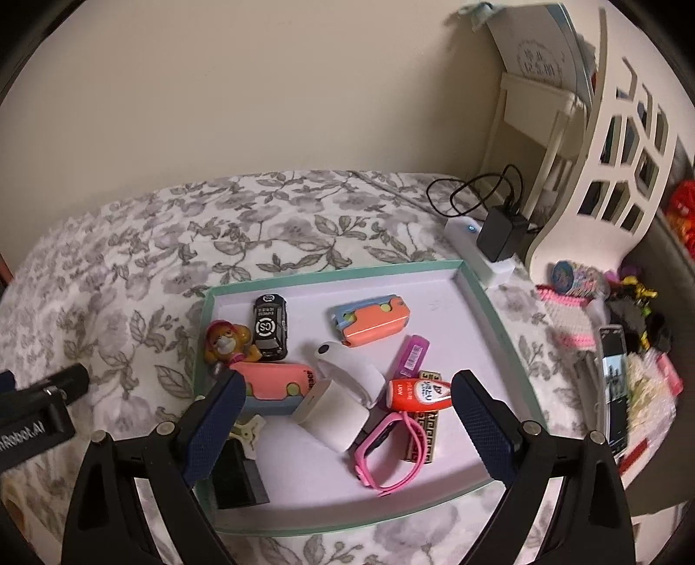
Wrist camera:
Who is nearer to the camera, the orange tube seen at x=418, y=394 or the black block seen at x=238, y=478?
black block
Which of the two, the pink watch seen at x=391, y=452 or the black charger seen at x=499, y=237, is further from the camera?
black charger
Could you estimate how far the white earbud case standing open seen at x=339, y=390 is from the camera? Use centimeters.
18.3
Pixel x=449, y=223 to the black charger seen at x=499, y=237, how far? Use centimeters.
9.5
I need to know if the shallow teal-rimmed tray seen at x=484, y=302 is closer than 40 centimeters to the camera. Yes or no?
yes
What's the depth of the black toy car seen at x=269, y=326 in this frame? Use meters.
0.229
